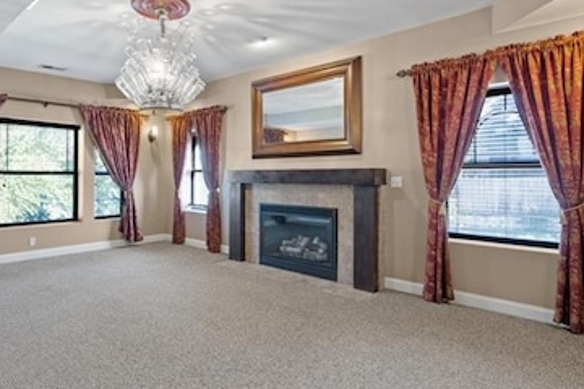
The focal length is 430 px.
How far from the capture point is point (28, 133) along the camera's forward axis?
18.9 feet

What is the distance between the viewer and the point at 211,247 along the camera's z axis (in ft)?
21.5

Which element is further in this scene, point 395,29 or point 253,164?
point 253,164

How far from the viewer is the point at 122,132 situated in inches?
260

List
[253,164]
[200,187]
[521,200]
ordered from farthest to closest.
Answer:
1. [200,187]
2. [253,164]
3. [521,200]

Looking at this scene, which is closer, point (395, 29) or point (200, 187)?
point (395, 29)

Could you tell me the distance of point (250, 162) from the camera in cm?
610

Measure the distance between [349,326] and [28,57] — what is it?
4.88 metres

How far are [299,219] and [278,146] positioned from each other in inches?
39.8

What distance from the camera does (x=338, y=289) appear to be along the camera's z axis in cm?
477

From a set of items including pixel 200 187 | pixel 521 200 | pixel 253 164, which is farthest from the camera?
pixel 200 187

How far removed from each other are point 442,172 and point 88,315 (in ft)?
11.5

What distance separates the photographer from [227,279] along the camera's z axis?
16.3 ft

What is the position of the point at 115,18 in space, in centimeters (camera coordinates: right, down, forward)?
(-167, -166, 381)

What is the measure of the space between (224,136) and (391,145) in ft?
8.87

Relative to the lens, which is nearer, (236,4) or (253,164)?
(236,4)

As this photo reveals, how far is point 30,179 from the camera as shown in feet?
19.0

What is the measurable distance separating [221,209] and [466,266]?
354cm

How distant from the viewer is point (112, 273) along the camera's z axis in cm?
505

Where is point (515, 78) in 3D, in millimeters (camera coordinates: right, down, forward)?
(1859, -1001, 3899)

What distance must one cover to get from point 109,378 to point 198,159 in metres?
4.90

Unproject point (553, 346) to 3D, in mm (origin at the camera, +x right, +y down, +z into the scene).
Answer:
(1839, 1073, 3423)

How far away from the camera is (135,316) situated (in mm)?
3605
